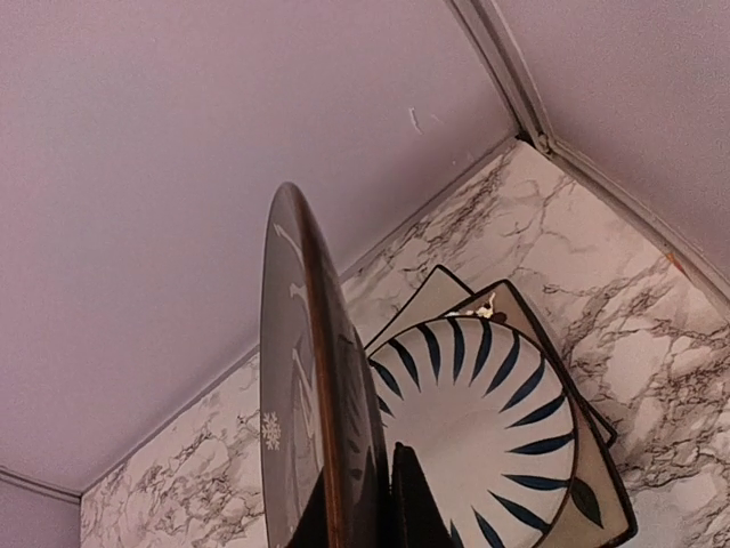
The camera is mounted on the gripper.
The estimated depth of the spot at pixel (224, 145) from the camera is three hundred forty-four millimetres.
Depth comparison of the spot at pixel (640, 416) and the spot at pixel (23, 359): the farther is the spot at pixel (23, 359).
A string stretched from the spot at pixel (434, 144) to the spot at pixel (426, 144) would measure ten millimetres.
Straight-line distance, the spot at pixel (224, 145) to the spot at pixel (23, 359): four hundred forty-two millimetres.
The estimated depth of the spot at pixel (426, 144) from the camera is four hundred one millimetres.
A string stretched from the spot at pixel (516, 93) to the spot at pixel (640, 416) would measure three hundred thirty-one millimetres.
